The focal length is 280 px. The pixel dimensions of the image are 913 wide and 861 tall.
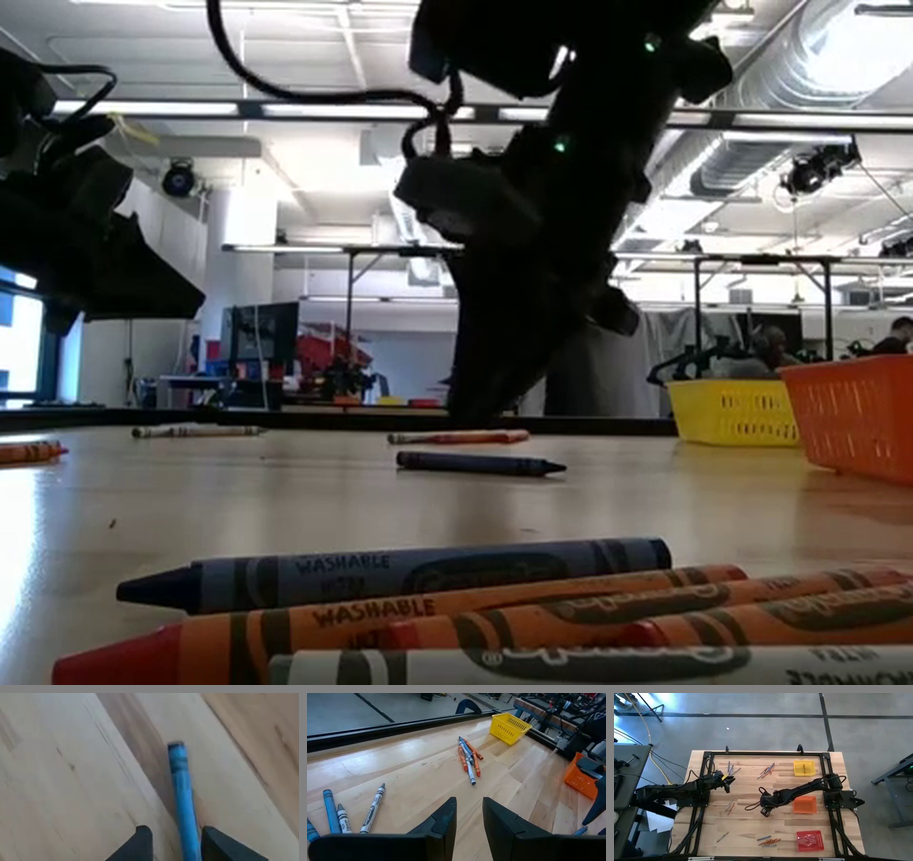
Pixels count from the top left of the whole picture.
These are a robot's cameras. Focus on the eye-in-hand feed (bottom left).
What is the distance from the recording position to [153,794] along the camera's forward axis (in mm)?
138

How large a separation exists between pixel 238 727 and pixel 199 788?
35 mm

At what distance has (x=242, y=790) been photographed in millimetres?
132

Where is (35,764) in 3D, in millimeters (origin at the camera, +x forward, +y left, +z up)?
(149, 60, 7)

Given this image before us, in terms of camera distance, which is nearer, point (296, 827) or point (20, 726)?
point (296, 827)

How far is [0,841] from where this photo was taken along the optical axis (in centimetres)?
14.8

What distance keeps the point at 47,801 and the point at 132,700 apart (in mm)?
68

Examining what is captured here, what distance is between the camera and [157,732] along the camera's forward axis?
14.1 cm

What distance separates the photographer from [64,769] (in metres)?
0.147

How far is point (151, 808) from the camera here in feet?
0.451

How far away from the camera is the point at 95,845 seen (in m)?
0.140

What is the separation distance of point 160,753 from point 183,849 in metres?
0.048

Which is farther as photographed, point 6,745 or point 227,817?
point 6,745

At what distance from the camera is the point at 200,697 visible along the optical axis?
0.139 meters

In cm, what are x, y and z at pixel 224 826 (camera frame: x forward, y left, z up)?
(13.1, -3.6, -2.4)

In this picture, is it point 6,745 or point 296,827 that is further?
point 6,745

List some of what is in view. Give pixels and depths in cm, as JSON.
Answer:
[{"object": "lone blue crayon", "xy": [185, 833], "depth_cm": 12.7}]
